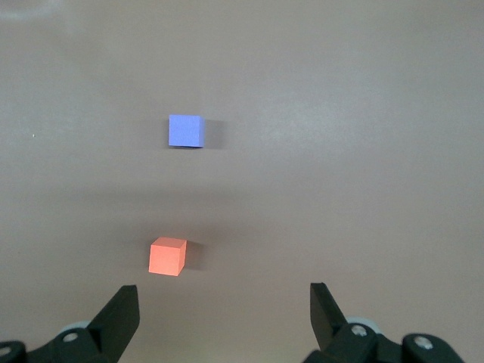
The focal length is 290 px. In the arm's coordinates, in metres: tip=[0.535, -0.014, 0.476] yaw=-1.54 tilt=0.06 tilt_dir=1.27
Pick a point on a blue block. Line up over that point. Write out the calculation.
Blue block: pixel (187, 128)
Going straight down, the gripper lands at: (248, 188)
Offset right in the picture: about -0.117 m
Offset up in the picture: about 0.126 m
Picture right, in the arm's axes = (cos(yaw), sin(yaw)) = (cos(-1.54), sin(-1.54)) = (0.031, -1.000)
Picture up, in the arm's axes = (-sin(yaw), cos(yaw)) = (1.000, 0.031)
Move = offset right * picture right + offset up * picture up = -0.117 * (0.031, -1.000) + 0.126 * (1.000, 0.031) = (0.122, 0.121) m
Target = tip + move = (0.535, -0.014) + (0.122, 0.121) = (0.657, 0.107) m
Distance to move = sqrt(0.122^2 + 0.121^2) = 0.172 m
Lined up already (within 0.02 m)? 0.172 >= 0.02, so no
